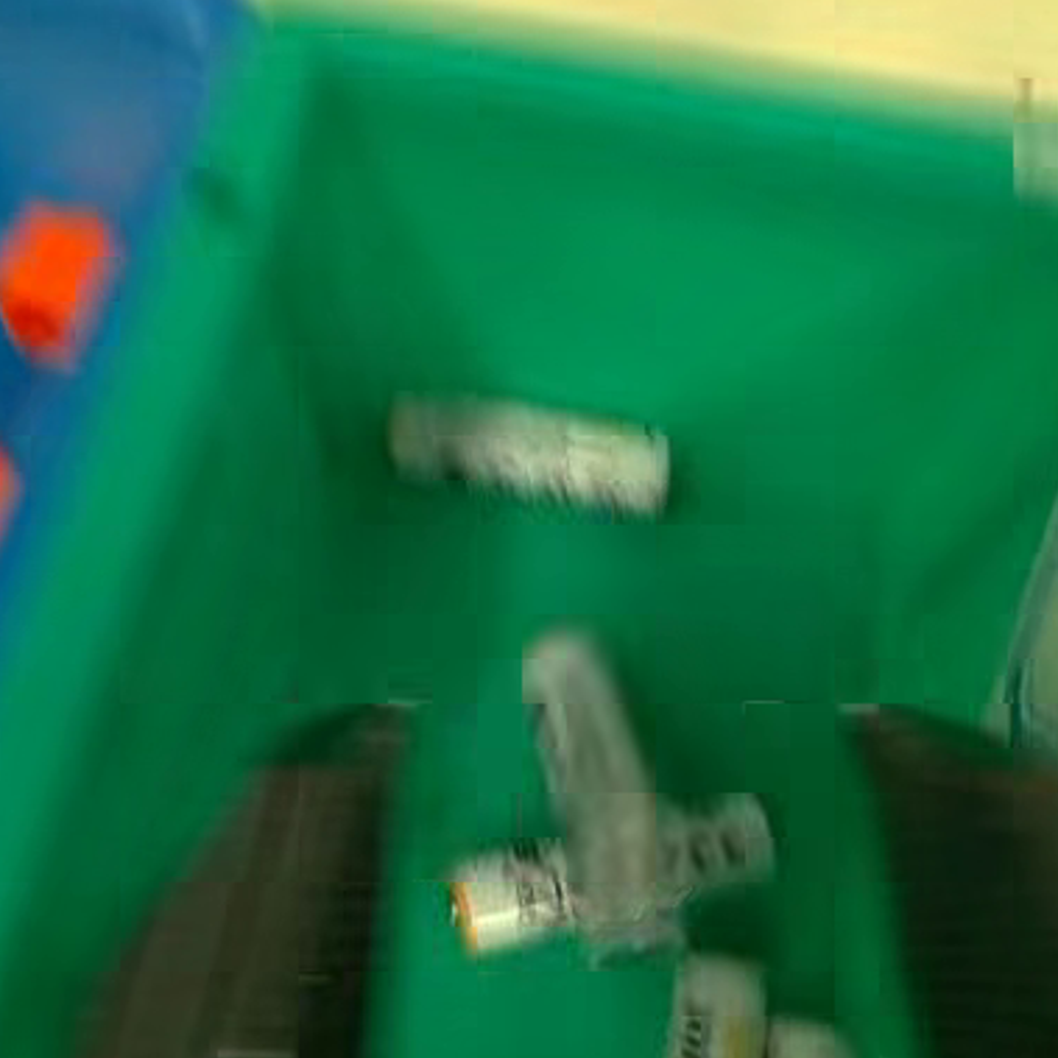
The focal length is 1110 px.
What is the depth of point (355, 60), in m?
0.149
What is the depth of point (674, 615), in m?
0.208
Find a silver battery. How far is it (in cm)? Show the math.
Location: (529, 450)
Edge pixels: (392, 427), (669, 477)
Size in pixels = sqrt((669 - 392)**2 + (477 - 427)**2) = 281 px
Real size ~ 5.3 cm
Distance from the camera = focal length * real size / size in pixels = 1110 * 5.3 / 281 = 20.9 cm
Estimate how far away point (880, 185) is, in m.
0.145
